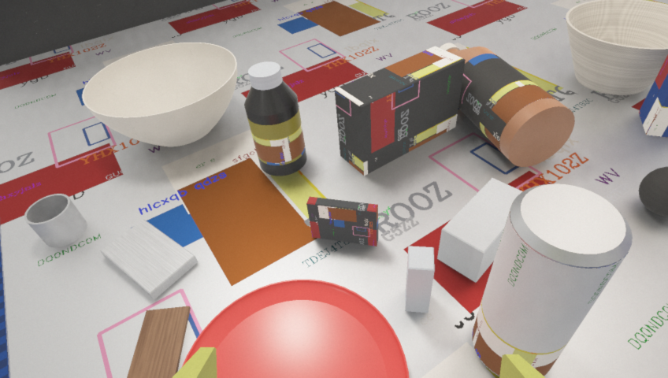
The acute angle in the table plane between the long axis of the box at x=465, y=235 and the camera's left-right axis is 46°.
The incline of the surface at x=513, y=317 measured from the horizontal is 90°.
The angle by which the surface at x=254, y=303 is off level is 25°.
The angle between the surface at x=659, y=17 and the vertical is 23°.
